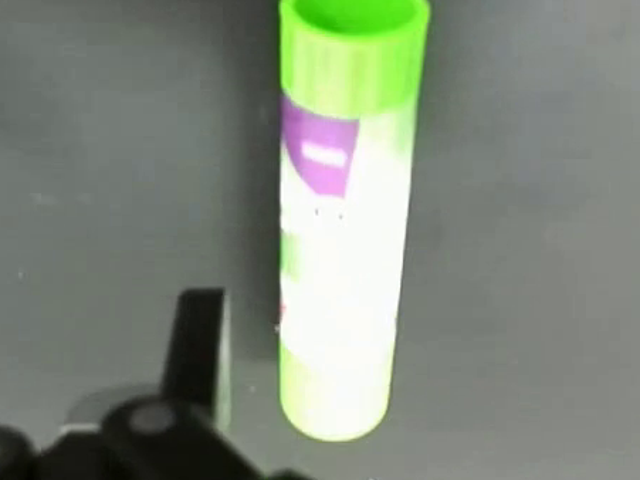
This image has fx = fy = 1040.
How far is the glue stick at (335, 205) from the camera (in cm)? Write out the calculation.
True size ≈ 2.4 cm
Opposite edges: (280, 205), (409, 205)
Apparent size = 409 − 280 = 129 px
Depth = focal length × true size ÷ apparent size = 1040 × 2.4 ÷ 129 = 19.3 cm
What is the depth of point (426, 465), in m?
0.295
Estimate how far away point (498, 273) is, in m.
0.247
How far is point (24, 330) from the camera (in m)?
0.244
